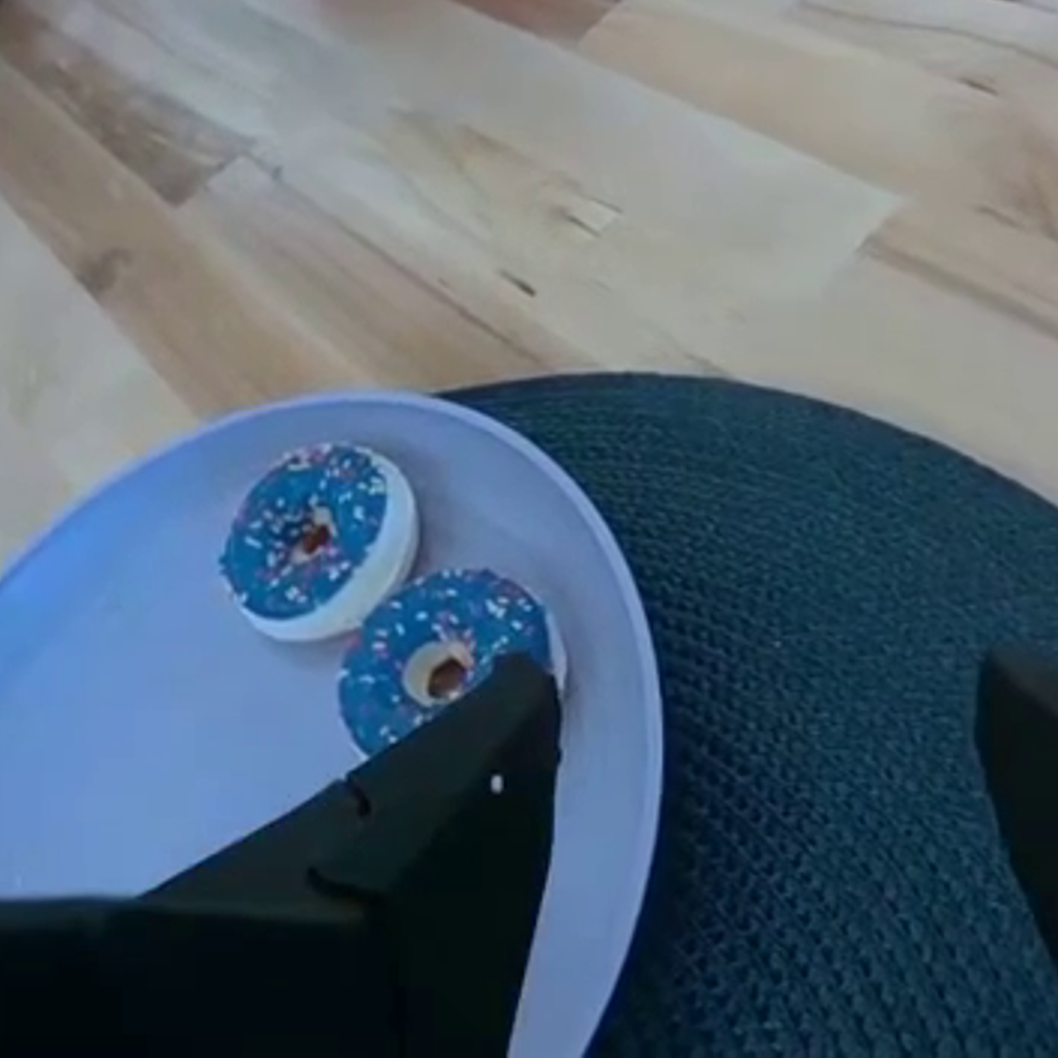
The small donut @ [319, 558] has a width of five centimetres.
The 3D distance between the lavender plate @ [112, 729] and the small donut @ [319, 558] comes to seven centimetres.
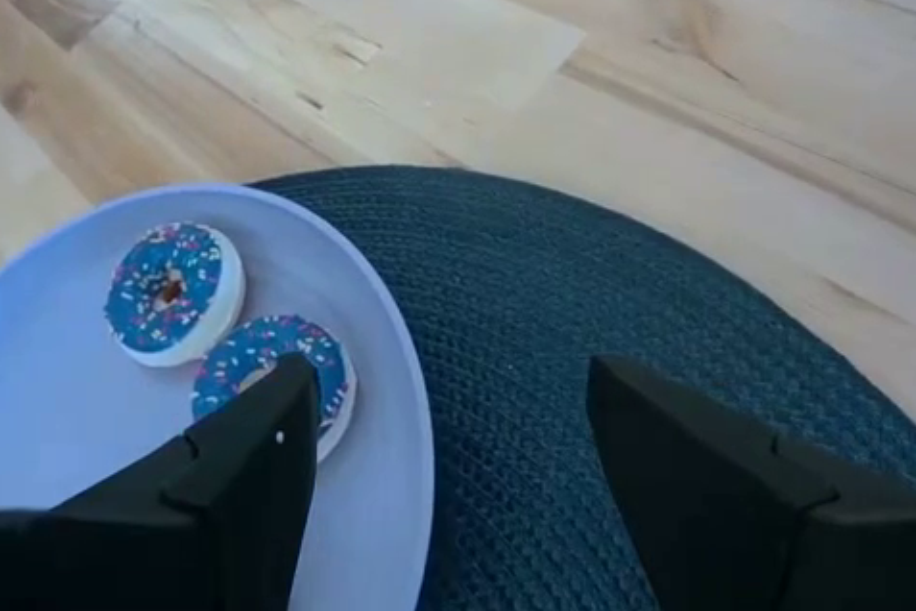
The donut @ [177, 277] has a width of five centimetres.
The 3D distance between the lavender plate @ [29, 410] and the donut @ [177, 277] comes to eight centimetres.
